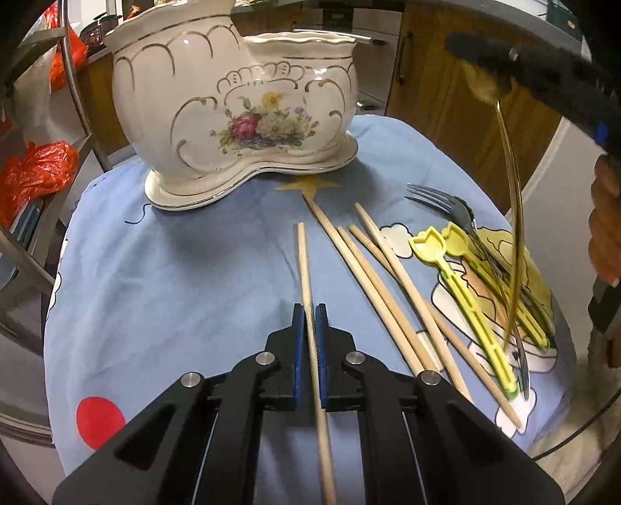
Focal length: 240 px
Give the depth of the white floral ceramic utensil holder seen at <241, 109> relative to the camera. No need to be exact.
about 12 centimetres
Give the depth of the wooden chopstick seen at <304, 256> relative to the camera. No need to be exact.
about 15 centimetres
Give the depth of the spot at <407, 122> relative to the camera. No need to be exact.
about 50 centimetres
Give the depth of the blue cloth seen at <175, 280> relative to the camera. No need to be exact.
about 13 centimetres
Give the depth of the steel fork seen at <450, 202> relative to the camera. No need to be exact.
about 17 centimetres
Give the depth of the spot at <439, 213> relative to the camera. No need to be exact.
about 18 centimetres
